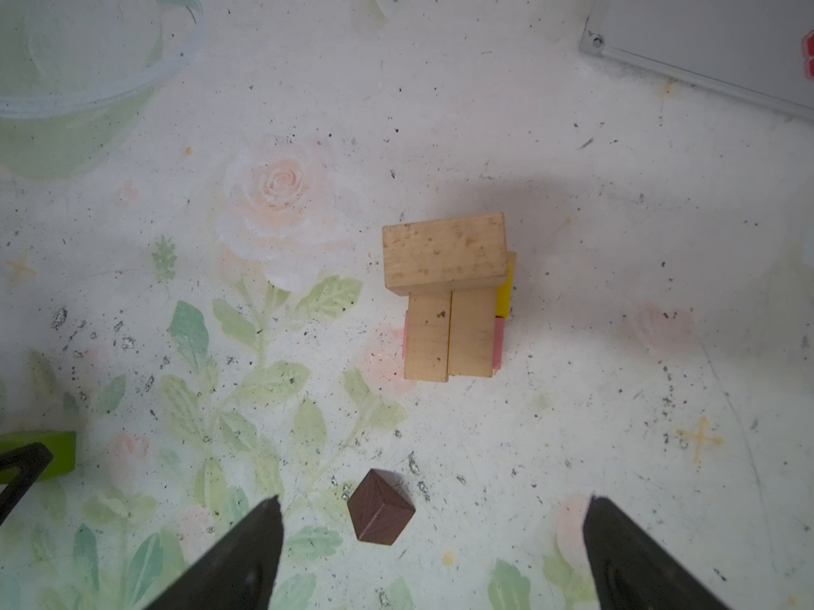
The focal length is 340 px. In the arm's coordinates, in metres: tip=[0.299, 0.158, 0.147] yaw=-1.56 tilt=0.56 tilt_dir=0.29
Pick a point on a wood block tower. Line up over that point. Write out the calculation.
Wood block tower: pixel (448, 261)
Going straight down, the gripper lands at: (466, 417)
Error right in the picture ≈ -0.002 m
Error up in the picture ≈ 0.082 m
Picture right, in the arm's axes = (cos(yaw), sin(yaw)) = (cos(-1.56), sin(-1.56)) = (0.011, -1.000)
Picture up, in the arm's axes = (-sin(yaw), cos(yaw)) = (1.000, 0.011)
Move = error right · picture right + error up · picture up = -0.002 · (0.011, -1.000) + 0.082 · (1.000, 0.011) = (0.082, 0.003) m
New position = tip + move = (0.299, 0.158) + (0.082, 0.003) = (0.381, 0.161) m
Distance to move = √(0.082² + 0.003²) = 0.082 m
Lined up before the move (within 0.02 m)? 0.082 ≥ 0.02, so no
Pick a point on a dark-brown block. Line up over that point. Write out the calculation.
Dark-brown block: pixel (380, 511)
Going straight down, the gripper lands at: (466, 417)
Error right in the picture ≈ -0.053 m
Error up in the picture ≈ -0.051 m
Picture right, in the arm's axes = (cos(yaw), sin(yaw)) = (cos(-1.56), sin(-1.56)) = (0.011, -1.000)
Picture up, in the arm's axes = (-sin(yaw), cos(yaw)) = (1.000, 0.011)
Move = error right · picture right + error up · picture up = -0.053 · (0.011, -1.000) + (-0.051) · (1.000, 0.011) = (-0.052, 0.052) m
New position = tip + move = (0.299, 0.158) + (-0.052, 0.052) = (0.247, 0.210) m
Distance to move = √((-0.052)² + 0.052²) = 0.074 m
Lined up before the move (within 0.02 m)? 0.074 ≥ 0.02, so no
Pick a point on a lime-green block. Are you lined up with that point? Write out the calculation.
Lime-green block: pixel (62, 441)
Going straight down, the gripper lands at: (466, 417)
Error right in the picture ≈ -0.319 m
Error up in the picture ≈ -0.023 m
Picture right, in the arm's axes = (cos(yaw), sin(yaw)) = (cos(-1.56), sin(-1.56)) = (0.011, -1.000)
Picture up, in the arm's axes = (-sin(yaw), cos(yaw)) = (1.000, 0.011)
Move = error right · picture right + error up · picture up = -0.319 · (0.011, -1.000) + (-0.023) · (1.000, 0.011) = (-0.027, 0.319) m
New position = tip + move = (0.299, 0.158) + (-0.027, 0.319) = (0.272, 0.477) m
Distance to move = √((-0.027)² + 0.319²) = 0.320 m
Lined up (within 0.02 m)? 0.320 ≥ 0.02, so no
